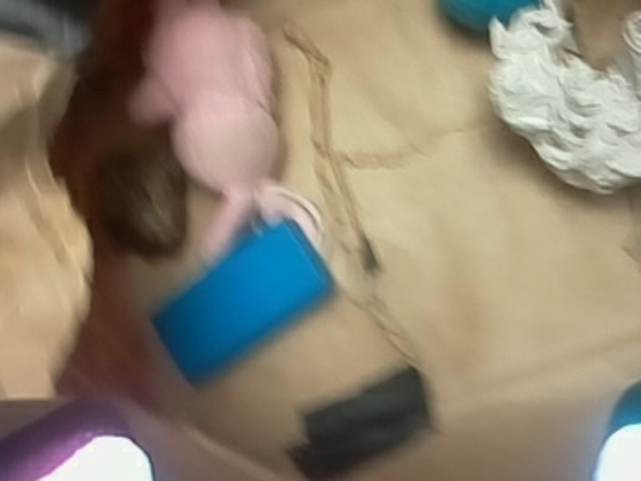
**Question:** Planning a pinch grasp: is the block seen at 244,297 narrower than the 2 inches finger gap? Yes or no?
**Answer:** Yes.

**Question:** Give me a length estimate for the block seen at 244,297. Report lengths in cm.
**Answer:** 6.0 centimeters.

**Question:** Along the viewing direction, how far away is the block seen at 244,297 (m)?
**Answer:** 0.197 meters.

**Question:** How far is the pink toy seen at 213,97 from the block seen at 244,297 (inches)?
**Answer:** 2.6 inches.

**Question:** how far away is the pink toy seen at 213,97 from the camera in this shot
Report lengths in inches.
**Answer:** 7.5 inches.

